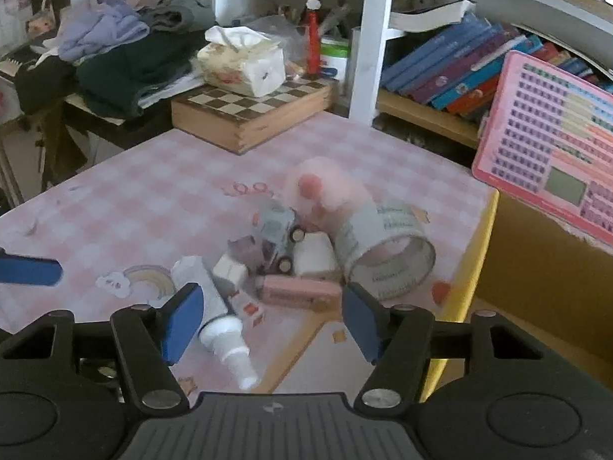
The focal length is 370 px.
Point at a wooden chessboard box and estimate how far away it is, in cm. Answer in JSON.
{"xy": [253, 108], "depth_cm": 54.1}
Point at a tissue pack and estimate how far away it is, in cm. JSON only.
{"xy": [243, 66], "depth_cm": 53.0}
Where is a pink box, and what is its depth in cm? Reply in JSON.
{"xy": [298, 291], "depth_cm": 31.1}
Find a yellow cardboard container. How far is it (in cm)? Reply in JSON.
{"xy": [559, 284], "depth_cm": 26.4}
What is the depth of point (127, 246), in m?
0.366
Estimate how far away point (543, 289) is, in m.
0.278
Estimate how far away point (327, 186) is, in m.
0.350
